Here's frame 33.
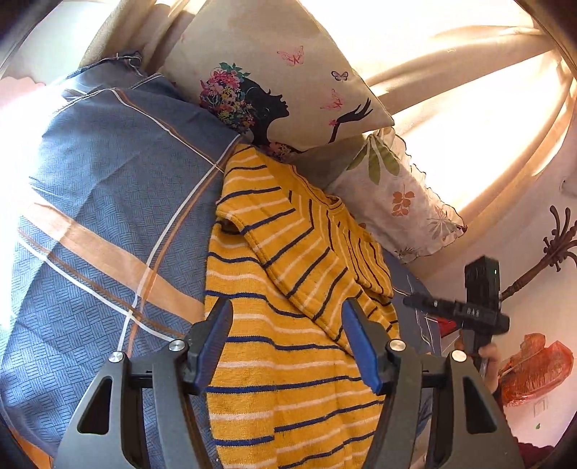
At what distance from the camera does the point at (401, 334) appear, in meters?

Roughly 0.409 m

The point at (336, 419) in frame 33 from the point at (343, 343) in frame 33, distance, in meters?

Roughly 0.099 m

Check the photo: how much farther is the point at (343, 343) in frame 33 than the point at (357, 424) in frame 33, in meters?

Roughly 0.080 m

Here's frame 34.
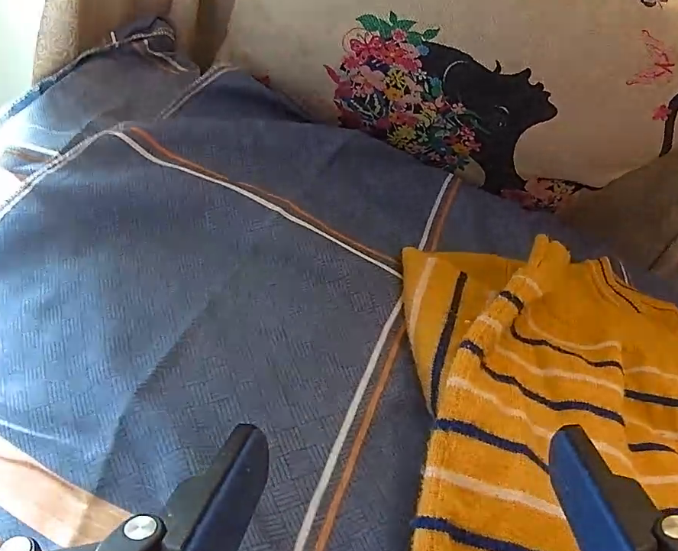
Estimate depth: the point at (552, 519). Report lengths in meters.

Roughly 0.150 m

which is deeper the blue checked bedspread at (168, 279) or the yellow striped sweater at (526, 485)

The blue checked bedspread

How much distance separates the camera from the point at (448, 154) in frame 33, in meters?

Roughly 0.454 m

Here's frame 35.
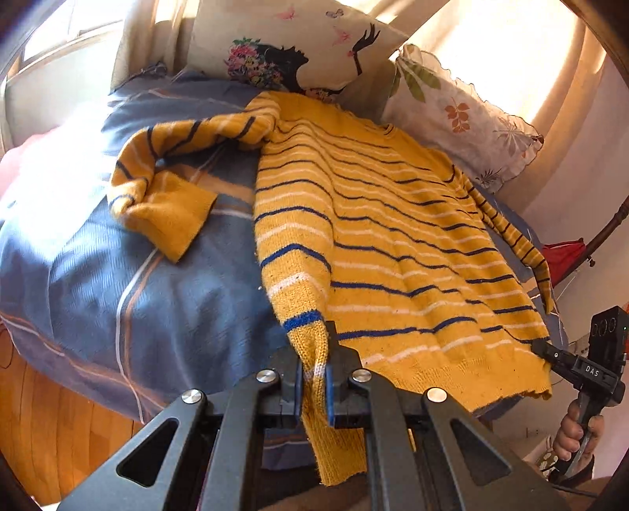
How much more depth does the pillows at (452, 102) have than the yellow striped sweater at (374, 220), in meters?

Roughly 0.137 m

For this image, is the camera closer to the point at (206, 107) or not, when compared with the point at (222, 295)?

No

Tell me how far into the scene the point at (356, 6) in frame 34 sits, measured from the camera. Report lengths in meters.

Roughly 0.266 m

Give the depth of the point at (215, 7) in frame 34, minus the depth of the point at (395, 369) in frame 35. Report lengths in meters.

0.248 m

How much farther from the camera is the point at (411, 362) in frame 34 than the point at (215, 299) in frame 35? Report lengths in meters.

0.085 m

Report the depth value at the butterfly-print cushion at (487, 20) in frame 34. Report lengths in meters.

Roughly 0.242 m

